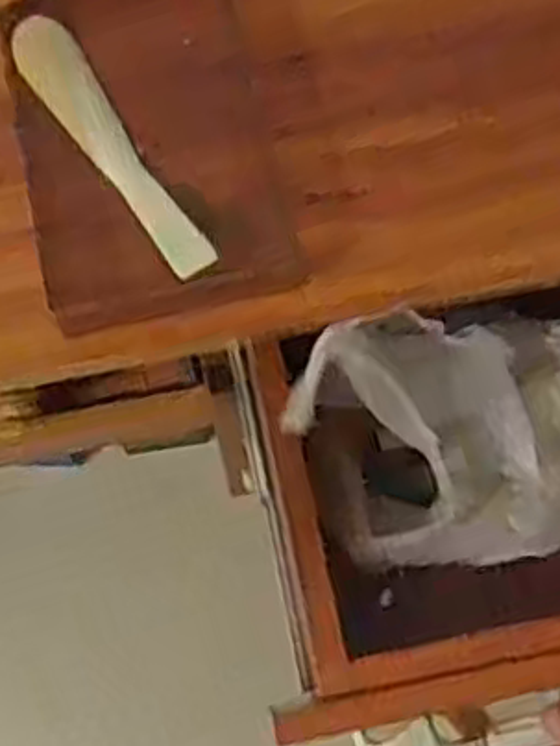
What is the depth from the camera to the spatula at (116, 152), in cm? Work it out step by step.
Edge pixels: (22, 20), (193, 275)
Physical span across the view ≈ 17.0 cm
Span in the image = √((193 - 22)² + (275 - 20)²) = 307 px
Focal length ≈ 1050 px
Distance = focal length × physical span / span in the image = 1050 × 17.0 / 307 = 58.1 cm
